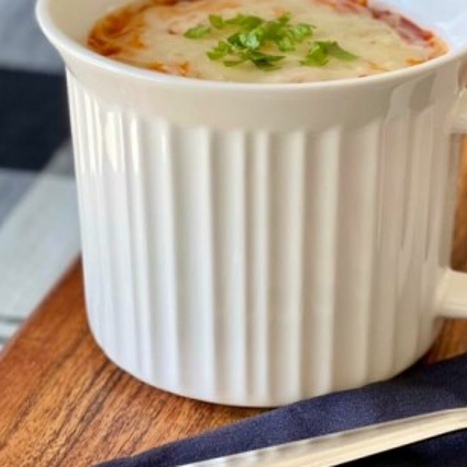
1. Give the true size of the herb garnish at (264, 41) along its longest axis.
~4.4 centimeters.
